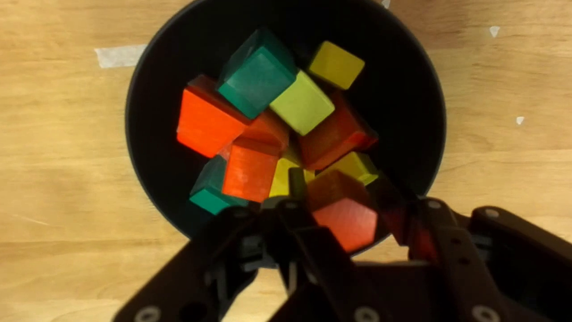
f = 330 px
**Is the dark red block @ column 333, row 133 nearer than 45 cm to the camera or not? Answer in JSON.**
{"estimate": true}

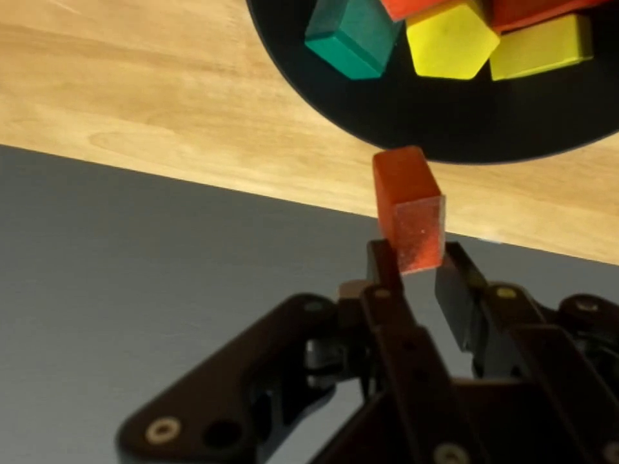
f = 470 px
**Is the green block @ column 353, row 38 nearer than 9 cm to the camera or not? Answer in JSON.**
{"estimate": false}

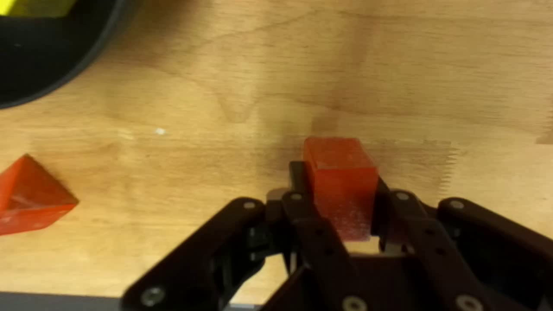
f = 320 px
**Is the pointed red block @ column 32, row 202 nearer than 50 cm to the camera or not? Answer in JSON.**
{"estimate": true}

